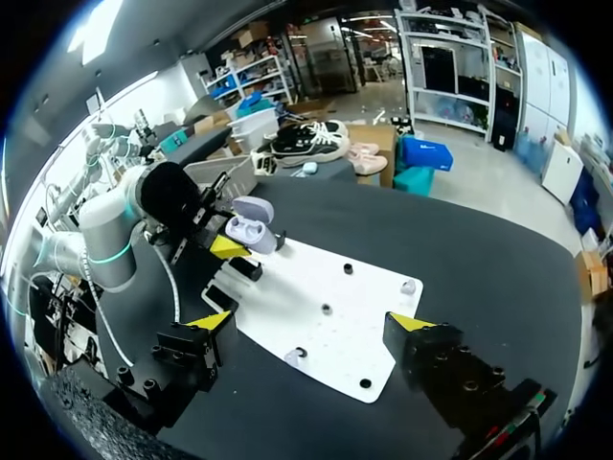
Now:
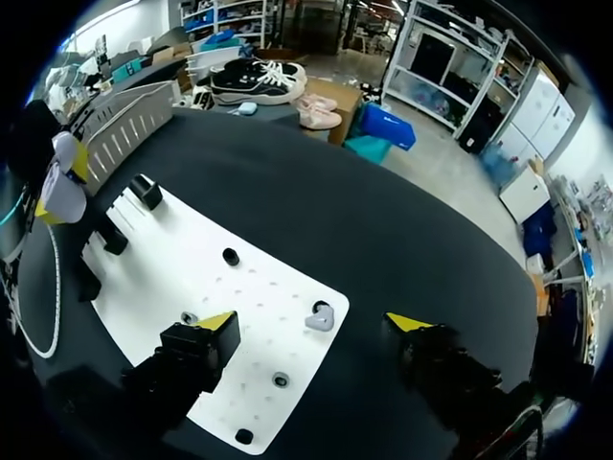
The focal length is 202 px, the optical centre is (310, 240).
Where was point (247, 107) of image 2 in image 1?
[310, 167]
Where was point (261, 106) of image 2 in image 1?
[320, 164]
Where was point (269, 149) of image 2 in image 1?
[349, 200]
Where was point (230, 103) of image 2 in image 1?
[293, 165]
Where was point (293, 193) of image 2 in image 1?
[375, 226]
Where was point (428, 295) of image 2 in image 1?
[474, 273]
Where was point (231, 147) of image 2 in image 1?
[321, 202]
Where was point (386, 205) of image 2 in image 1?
[435, 221]
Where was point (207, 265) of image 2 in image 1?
[332, 276]
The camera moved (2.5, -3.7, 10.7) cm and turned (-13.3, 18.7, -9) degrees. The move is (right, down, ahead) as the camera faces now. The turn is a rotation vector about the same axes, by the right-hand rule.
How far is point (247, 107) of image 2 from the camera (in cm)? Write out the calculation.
In image 1: (310, 167)
Lens distortion: too large to triangulate
Depth by eye ~ 47.3 cm
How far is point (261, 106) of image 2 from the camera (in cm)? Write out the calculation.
In image 1: (320, 164)
Lens distortion: too large to triangulate
Depth by eye ~ 50.2 cm
